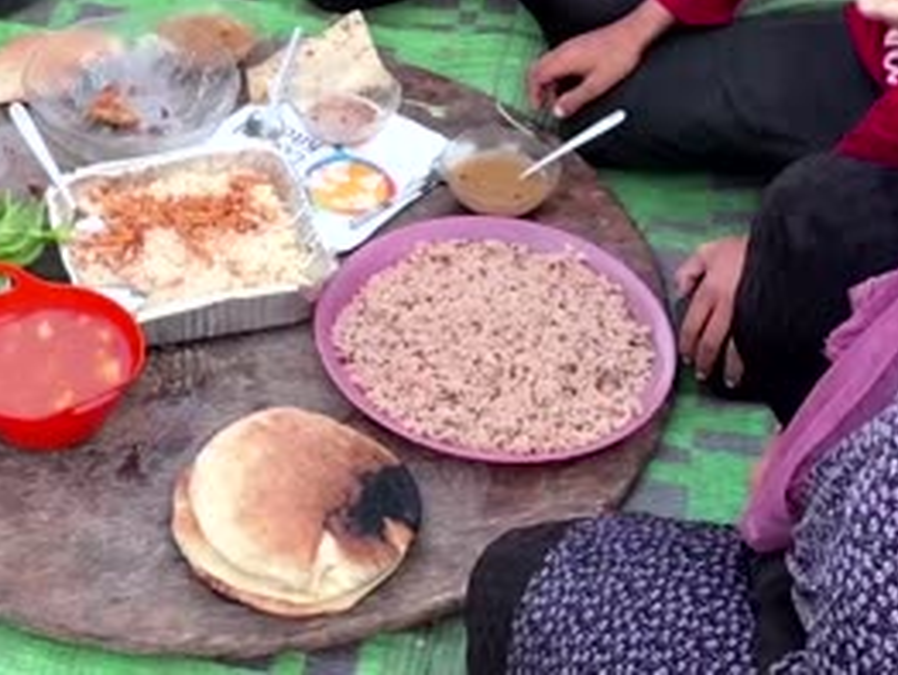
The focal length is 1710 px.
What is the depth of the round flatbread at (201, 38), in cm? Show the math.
Endpoints: (160, 35), (256, 35)
Real span ≈ 13.5 cm
Span in pixels = 256 - 160 = 96 px
Distance = focal length * real span / span in pixels = 1710 * 13.5 / 96 = 240.5 cm
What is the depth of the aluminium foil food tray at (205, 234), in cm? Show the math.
Endpoints: (64, 271), (311, 223)
Real span ≈ 29.3 cm
Span in pixels = sqrt((311 - 64)^2 + (271 - 223)^2) = 252 px
Distance = focal length * real span / span in pixels = 1710 * 29.3 / 252 = 198.8 cm
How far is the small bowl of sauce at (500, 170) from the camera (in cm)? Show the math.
Endpoints: (439, 170), (562, 170)
Real span ≈ 15.6 cm
Span in pixels = 562 - 439 = 123 px
Distance = focal length * real span / span in pixels = 1710 * 15.6 / 123 = 216.9 cm
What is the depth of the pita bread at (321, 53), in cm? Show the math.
Endpoints: (251, 101), (375, 41)
Real span ≈ 19.0 cm
Span in pixels = sqrt((375 - 251)^2 + (101 - 41)^2) = 138 px
Distance = focal length * real span / span in pixels = 1710 * 19.0 / 138 = 235.4 cm
